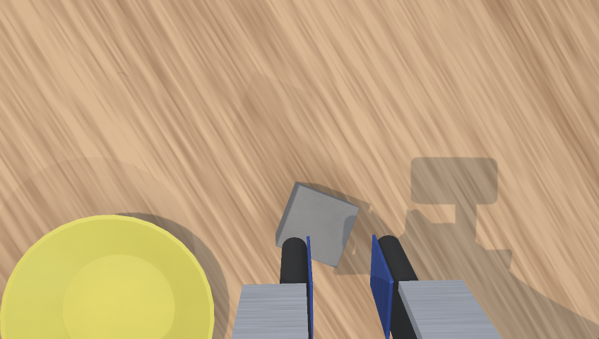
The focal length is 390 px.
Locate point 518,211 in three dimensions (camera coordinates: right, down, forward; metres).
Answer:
(0.178, 0.034, 0.313)

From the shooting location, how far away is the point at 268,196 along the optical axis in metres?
0.299

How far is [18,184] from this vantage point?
28.6 cm

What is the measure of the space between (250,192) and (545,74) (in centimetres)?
25.6

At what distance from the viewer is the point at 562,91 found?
12.37 inches

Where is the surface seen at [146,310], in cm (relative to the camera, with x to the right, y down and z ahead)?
(-11.5, 10.6, 29.0)

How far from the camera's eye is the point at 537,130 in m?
0.313

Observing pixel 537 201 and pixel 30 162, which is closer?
pixel 30 162

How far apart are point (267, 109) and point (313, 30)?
71 mm

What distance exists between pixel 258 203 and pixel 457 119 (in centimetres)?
17.2

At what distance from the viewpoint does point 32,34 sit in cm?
28.5

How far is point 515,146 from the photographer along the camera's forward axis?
1.024 ft

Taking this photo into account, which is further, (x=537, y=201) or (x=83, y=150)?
(x=537, y=201)

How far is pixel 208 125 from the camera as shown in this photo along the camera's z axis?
0.295 metres

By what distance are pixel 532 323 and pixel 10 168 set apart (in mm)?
425

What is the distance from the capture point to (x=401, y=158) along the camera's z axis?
0.306 metres

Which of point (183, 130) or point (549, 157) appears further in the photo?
point (549, 157)
